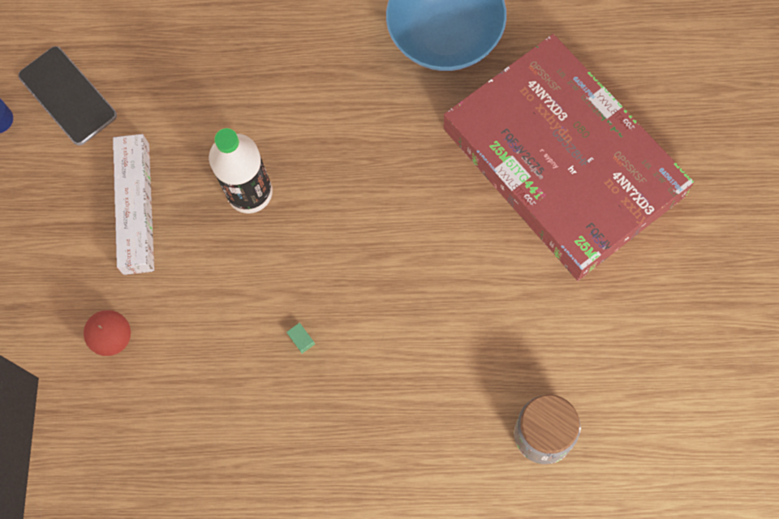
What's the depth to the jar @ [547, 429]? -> 1.40 m
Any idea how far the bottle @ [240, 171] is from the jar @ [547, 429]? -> 0.52 m
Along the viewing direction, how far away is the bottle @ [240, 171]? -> 1.48 m
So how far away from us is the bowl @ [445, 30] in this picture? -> 1.68 m
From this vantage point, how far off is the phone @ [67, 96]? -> 1.67 m
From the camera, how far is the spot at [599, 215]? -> 1.53 m
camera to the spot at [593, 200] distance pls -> 1.53 m
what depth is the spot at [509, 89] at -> 1.59 m
